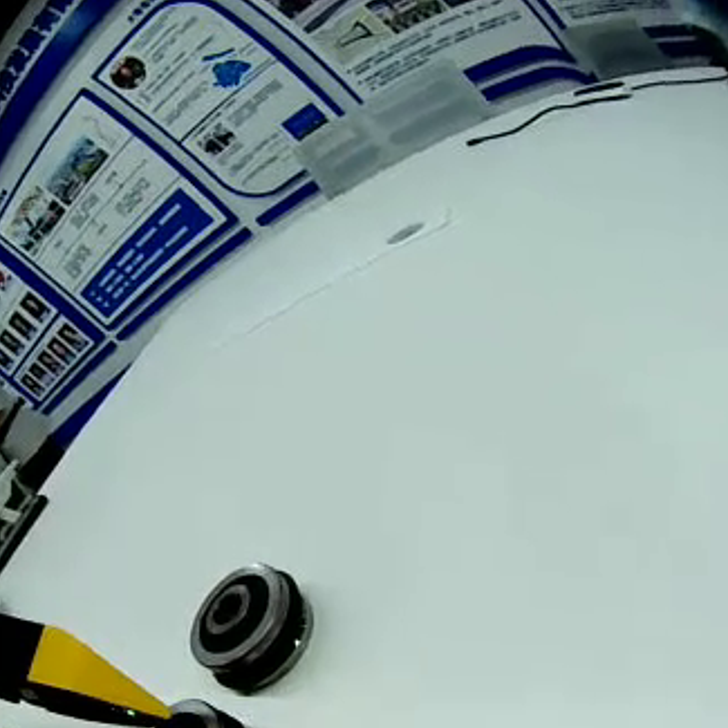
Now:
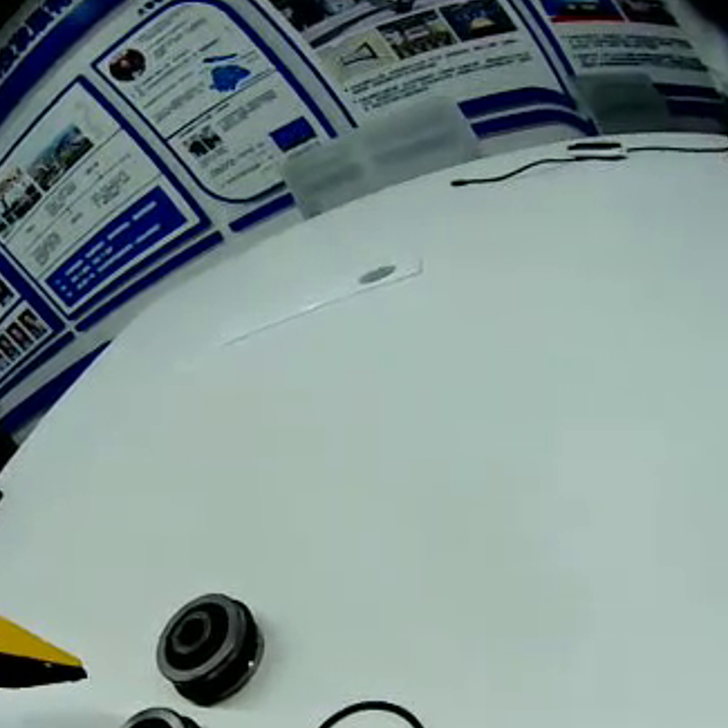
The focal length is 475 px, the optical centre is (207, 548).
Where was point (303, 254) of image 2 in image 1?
[329, 231]
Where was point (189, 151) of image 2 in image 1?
[205, 150]
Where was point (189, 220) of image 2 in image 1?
[216, 219]
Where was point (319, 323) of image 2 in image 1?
[350, 289]
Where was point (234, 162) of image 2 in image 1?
[251, 156]
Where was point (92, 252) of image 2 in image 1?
[124, 260]
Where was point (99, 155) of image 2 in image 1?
[116, 164]
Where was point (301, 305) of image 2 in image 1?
[331, 276]
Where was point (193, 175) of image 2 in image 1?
[213, 174]
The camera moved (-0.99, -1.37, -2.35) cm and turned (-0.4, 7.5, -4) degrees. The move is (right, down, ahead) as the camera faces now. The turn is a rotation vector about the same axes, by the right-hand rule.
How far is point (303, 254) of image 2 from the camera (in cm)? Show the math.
Match in image 1: (329, 231)
Lens distortion: too large to triangulate
Depth by eye: about 60.5 cm
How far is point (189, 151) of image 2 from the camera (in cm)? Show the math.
Match in image 1: (205, 150)
Lens distortion: too large to triangulate
Depth by eye: about 158.5 cm
